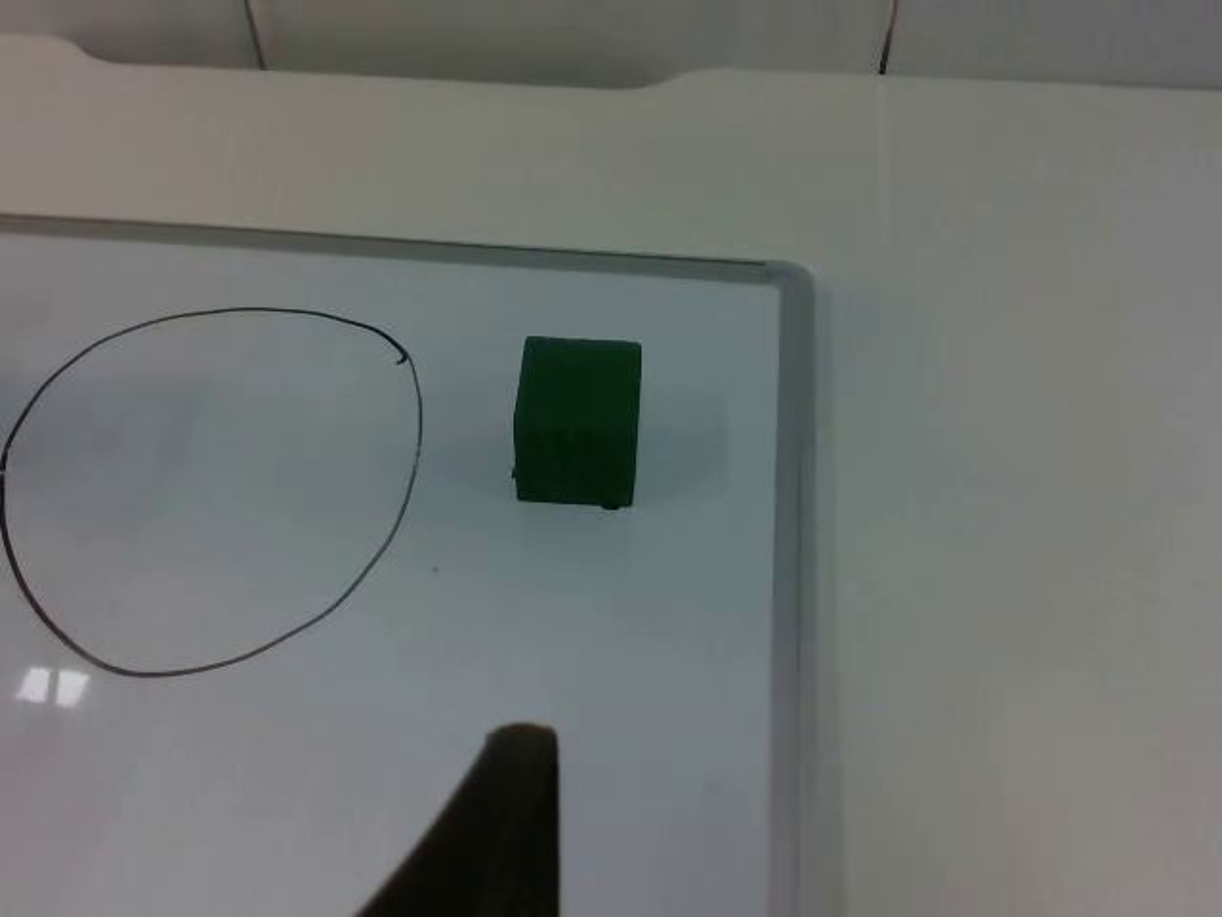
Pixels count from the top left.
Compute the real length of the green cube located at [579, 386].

Approximately 6.7 centimetres.

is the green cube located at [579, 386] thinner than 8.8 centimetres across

Yep.

